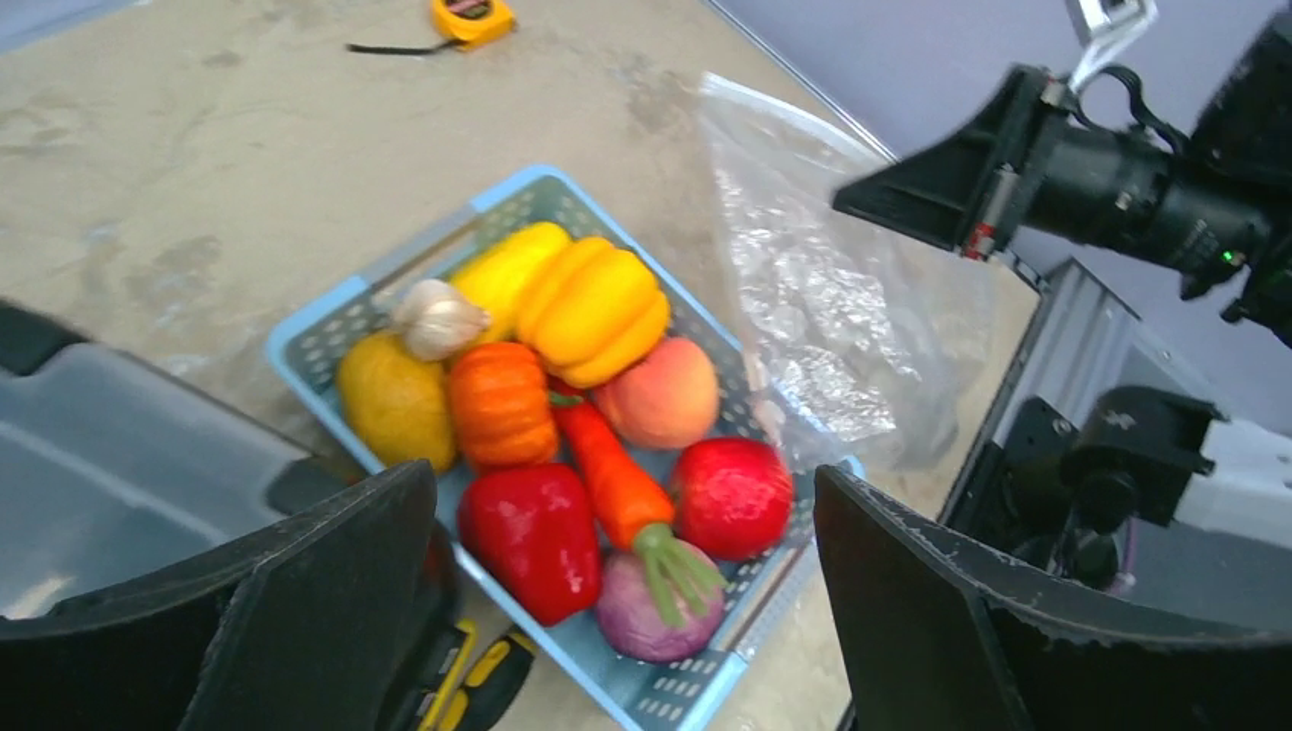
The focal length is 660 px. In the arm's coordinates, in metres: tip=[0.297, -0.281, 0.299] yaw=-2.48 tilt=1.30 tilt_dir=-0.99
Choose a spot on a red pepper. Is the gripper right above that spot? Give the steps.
Red pepper: at (526, 526)
Where the gripper would land: (513, 596)
Offset right in the image ~ 0.002 m
Offset up in the image ~ 0.034 m
Image right, in the arm's axes = (cos(yaw), sin(yaw)) = (cos(-2.48), sin(-2.48)) = (-0.789, -0.614)
Image up, in the arm's axes = (-sin(yaw), cos(yaw)) = (0.614, -0.789)
Move = offset right * image right + offset up * image up = 0.002 * (-0.789, -0.614) + 0.034 * (0.614, -0.789) = (0.019, -0.028) m
Target = tip + move = (0.297, -0.281) + (0.019, -0.028) = (0.316, -0.309) m
Length of the move = sqrt(0.019**2 + (-0.028)**2) = 0.034 m
Lined up (within 0.02 m)? 0.034 >= 0.02, so no
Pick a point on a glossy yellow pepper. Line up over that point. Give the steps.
Glossy yellow pepper: at (594, 303)
Where the gripper would land: (513, 596)
Offset right in the image ~ 0.026 m
Offset up in the image ~ 0.156 m
Image right, in the arm's axes = (cos(yaw), sin(yaw)) = (cos(-2.48), sin(-2.48)) = (-0.789, -0.614)
Image up, in the arm's axes = (-sin(yaw), cos(yaw)) = (0.614, -0.789)
Move = offset right * image right + offset up * image up = 0.026 * (-0.789, -0.614) + 0.156 * (0.614, -0.789) = (0.075, -0.139) m
Target = tip + move = (0.297, -0.281) + (0.075, -0.139) = (0.372, -0.420) m
Length of the move = sqrt(0.075**2 + (-0.139)**2) = 0.158 m
Already lined up (within 0.02 m)? 0.158 >= 0.02, so no
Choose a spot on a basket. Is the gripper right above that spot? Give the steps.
Basket: at (657, 696)
Where the gripper would land: (513, 596)
Offset right in the image ~ 0.086 m
Offset up in the image ~ -0.049 m
Image right, in the arm's axes = (cos(yaw), sin(yaw)) = (cos(-2.48), sin(-2.48)) = (-0.789, -0.614)
Image up, in the arm's axes = (-sin(yaw), cos(yaw)) = (0.614, -0.789)
Move = offset right * image right + offset up * image up = 0.086 * (-0.789, -0.614) + (-0.049) * (0.614, -0.789) = (-0.098, -0.014) m
Target = tip + move = (0.297, -0.281) + (-0.098, -0.014) = (0.199, -0.295) m
Length of the move = sqrt((-0.098)**2 + (-0.014)**2) = 0.099 m
Lined up (within 0.02 m)? 0.099 >= 0.02, so no
